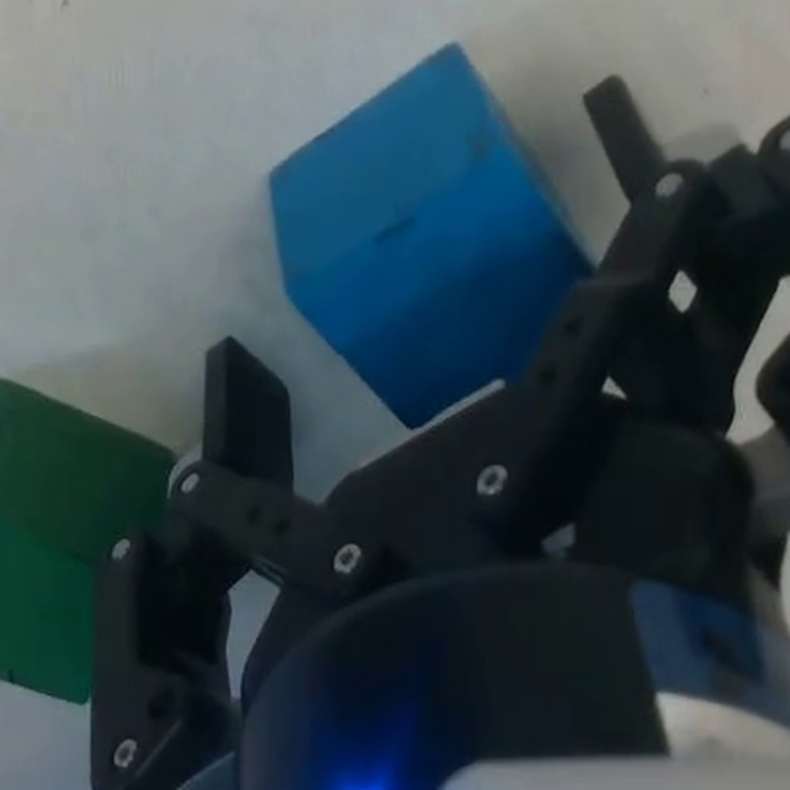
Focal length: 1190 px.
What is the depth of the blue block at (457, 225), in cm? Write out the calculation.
True size ≈ 4.9 cm
Endpoints: (312, 320), (538, 173)
Apparent size = √((538 - 312)² + (320 - 173)²) = 270 px
Distance = focal length · true size / apparent size = 1190 · 4.9 / 270 = 21.6 cm
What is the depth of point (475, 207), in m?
0.219
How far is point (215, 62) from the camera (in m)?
0.250
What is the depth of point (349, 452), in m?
0.317
